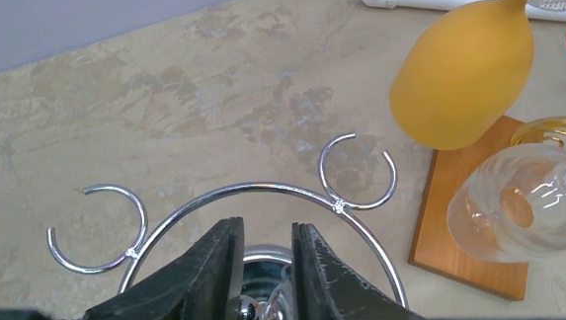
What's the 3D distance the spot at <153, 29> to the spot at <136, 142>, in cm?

16.4

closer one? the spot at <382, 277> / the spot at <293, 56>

spot at <382, 277>

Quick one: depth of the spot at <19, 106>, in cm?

50.1

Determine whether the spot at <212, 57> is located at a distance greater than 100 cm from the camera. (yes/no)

no

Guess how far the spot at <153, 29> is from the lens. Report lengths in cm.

55.5

